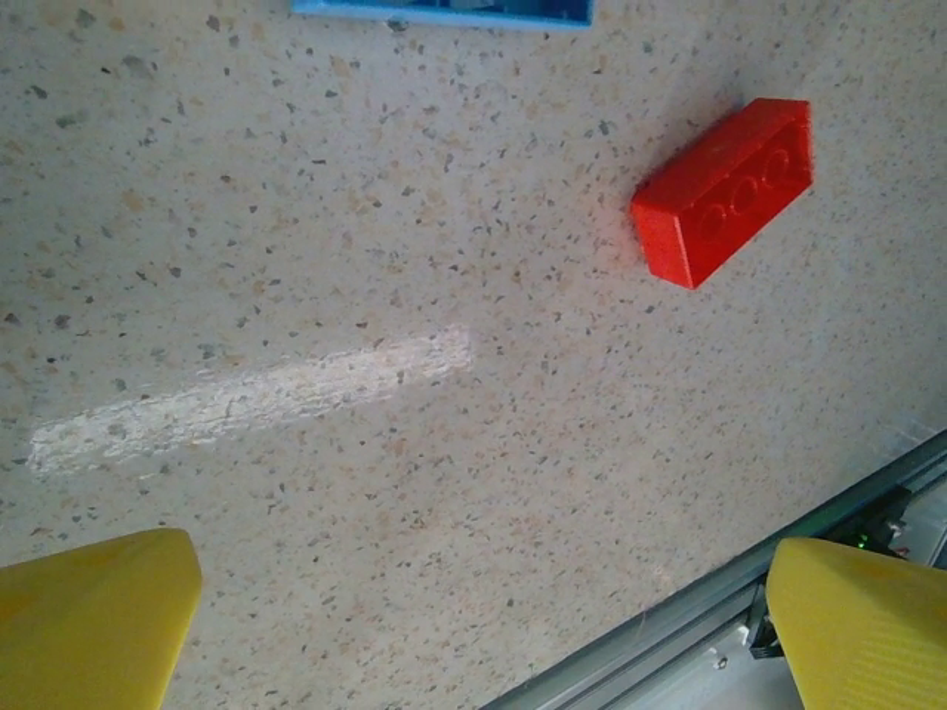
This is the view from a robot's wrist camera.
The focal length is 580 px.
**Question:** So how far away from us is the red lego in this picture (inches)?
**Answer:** 7.1

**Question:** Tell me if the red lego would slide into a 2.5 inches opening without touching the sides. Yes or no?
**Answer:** Yes.

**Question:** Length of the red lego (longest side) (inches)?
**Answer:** 2.7

